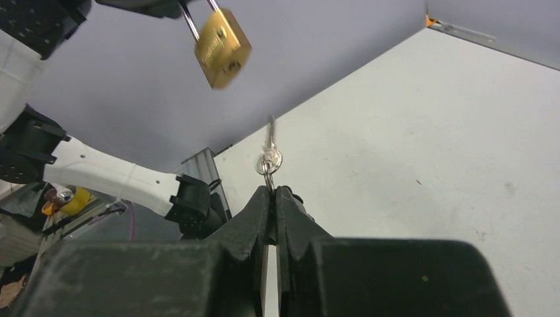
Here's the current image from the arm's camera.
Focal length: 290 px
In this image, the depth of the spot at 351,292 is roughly 3.1 cm.
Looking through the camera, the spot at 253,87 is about 76.5 cm away.
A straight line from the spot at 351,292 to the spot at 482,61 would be 78.4 cm long.
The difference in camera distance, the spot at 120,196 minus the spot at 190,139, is -30.8 cm.
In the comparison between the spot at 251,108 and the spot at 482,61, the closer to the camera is the spot at 482,61.
